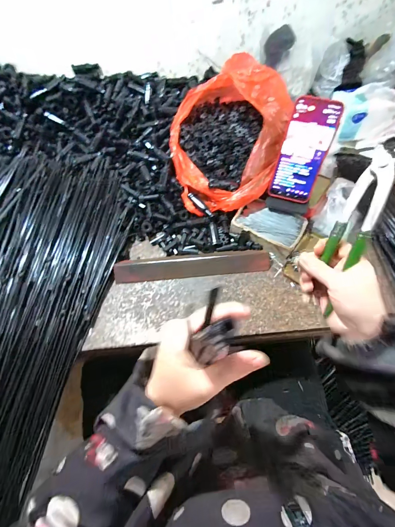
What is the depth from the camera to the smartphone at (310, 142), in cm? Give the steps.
Edge pixels: (322, 98), (289, 201)
Physical span across the view ≈ 19.0 cm
Span in the image = sqrt((322 - 289)^2 + (201 - 98)^2) = 108 px
Focal length ≈ 250 px
Depth = focal length * physical span / span in the image = 250 * 19.0 / 108 = 44.0 cm
